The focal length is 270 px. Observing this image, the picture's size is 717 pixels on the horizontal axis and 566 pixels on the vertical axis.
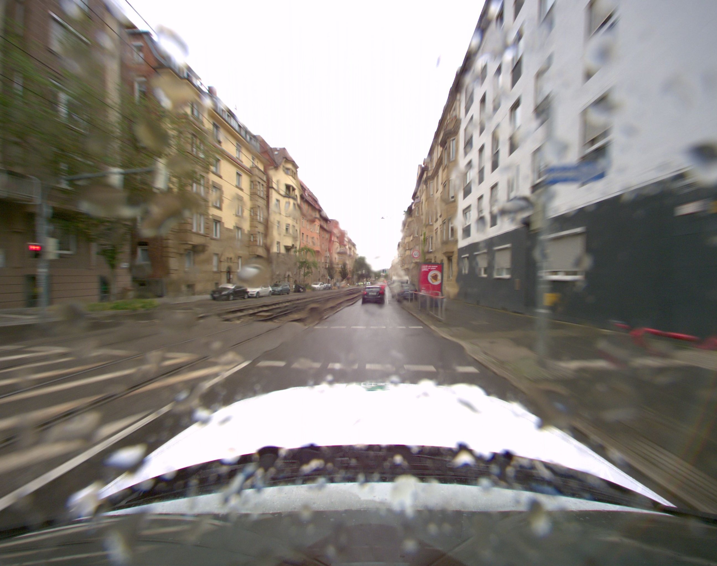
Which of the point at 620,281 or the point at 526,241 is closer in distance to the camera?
the point at 620,281

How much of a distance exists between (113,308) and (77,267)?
5.38 m

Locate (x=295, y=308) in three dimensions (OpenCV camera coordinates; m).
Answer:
(-4.24, 1.67, 16.59)

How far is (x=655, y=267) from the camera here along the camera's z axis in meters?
5.56

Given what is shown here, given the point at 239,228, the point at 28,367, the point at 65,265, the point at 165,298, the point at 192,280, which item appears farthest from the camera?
the point at 239,228

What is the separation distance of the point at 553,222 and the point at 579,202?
1161mm

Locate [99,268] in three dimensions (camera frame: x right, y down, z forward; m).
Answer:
(-16.10, -0.76, 16.35)

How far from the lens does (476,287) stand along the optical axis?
16.7 meters

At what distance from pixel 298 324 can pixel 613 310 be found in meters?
9.07

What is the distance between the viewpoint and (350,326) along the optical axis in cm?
926

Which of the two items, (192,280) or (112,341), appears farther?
(192,280)

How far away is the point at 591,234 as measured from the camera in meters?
7.33

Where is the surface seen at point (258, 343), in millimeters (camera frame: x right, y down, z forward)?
(-2617, 1528, 6691)

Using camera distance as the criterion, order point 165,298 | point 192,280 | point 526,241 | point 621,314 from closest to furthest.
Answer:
point 621,314 → point 526,241 → point 165,298 → point 192,280

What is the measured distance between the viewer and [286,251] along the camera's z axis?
1832 inches

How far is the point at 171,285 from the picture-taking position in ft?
71.3

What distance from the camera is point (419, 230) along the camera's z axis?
148 ft

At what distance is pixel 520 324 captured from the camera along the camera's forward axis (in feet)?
27.2

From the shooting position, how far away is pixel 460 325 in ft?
28.4

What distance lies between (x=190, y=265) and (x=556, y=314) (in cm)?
2715

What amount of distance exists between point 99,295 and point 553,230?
78.0 feet

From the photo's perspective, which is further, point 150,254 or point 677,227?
point 150,254

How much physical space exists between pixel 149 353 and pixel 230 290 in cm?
1751
